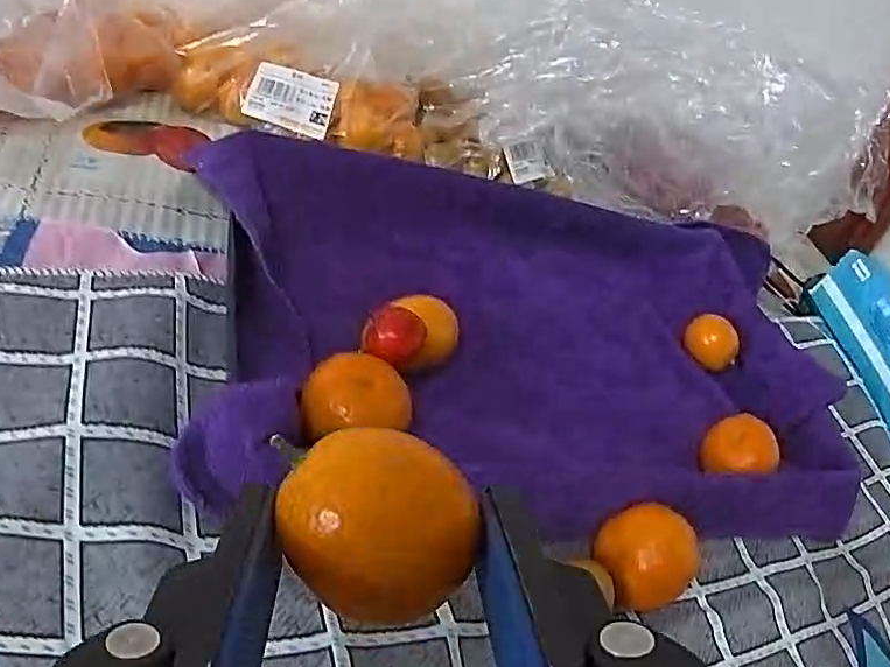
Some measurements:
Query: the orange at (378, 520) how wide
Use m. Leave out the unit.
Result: 0.03
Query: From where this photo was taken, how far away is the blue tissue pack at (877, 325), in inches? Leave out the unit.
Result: 17
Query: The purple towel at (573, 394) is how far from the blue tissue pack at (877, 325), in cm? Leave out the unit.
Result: 29
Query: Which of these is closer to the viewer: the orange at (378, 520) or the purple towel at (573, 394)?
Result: orange
